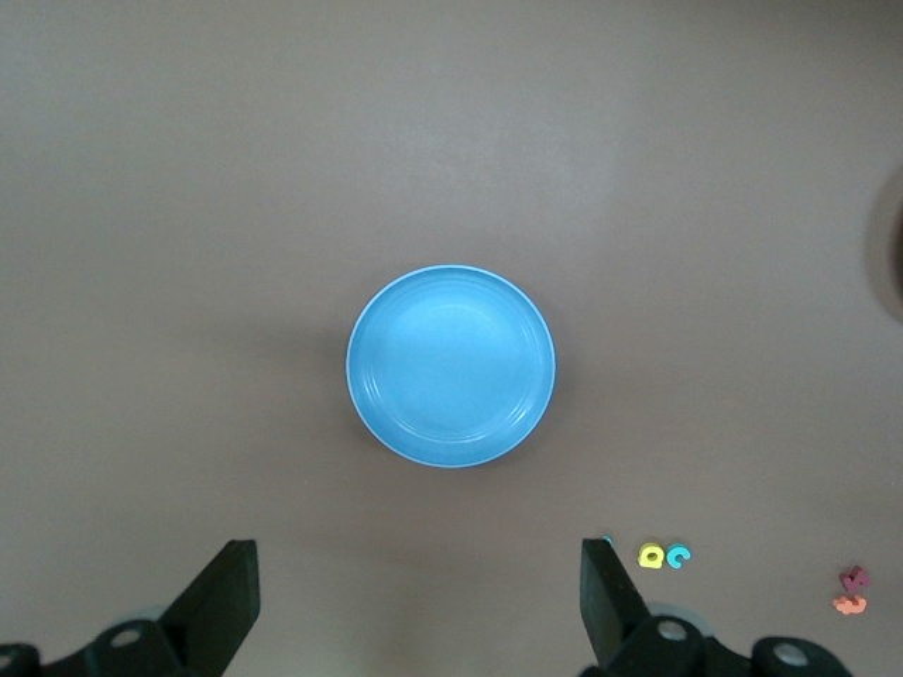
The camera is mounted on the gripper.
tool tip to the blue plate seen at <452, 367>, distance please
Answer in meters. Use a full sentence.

The blue plate seen at <452, 367> sits 0.376 m from the gripper's fingertips.

